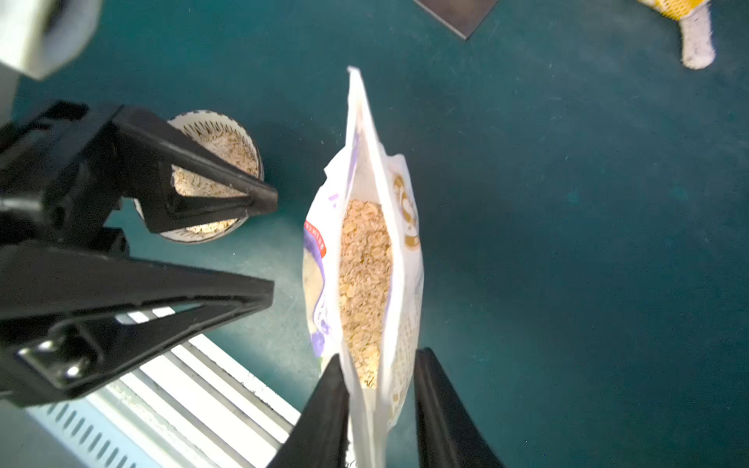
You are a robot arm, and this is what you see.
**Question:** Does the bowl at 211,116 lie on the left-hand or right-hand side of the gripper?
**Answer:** Left

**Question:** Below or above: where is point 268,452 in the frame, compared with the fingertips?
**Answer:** Below

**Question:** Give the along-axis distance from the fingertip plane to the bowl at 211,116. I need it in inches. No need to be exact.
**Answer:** 8 inches

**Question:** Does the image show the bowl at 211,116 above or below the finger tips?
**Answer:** Above

